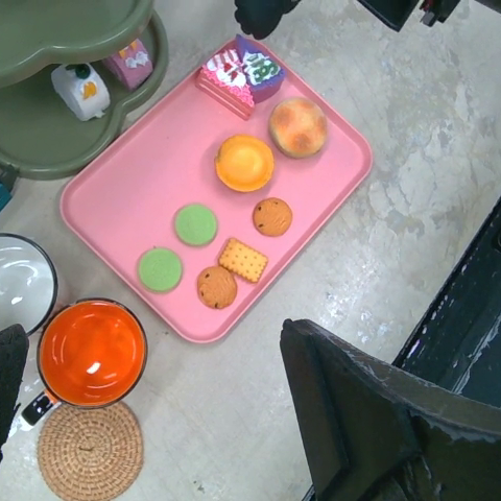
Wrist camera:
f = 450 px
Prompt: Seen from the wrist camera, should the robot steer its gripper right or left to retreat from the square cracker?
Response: left

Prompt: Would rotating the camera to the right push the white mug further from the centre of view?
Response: yes

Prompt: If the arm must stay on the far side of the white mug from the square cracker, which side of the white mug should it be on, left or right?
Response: left

